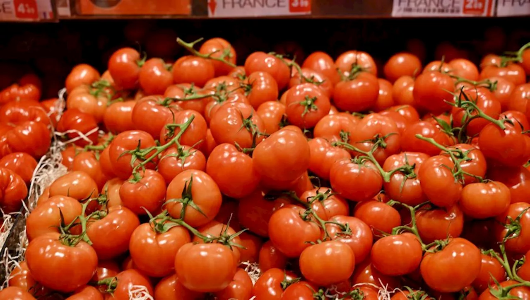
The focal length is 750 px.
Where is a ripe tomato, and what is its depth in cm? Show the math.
Position in the image: (61, 263)
Edges: (25, 254), (95, 271)
Apparent span = √((95 - 25)² + (271 - 254)²) = 72 px
True span ≈ 7.0 cm
Depth = focal length · true span / apparent span = 750 · 7.0 / 72 = 72.9 cm
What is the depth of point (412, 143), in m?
0.878
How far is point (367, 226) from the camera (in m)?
0.802
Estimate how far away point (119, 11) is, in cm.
97.2
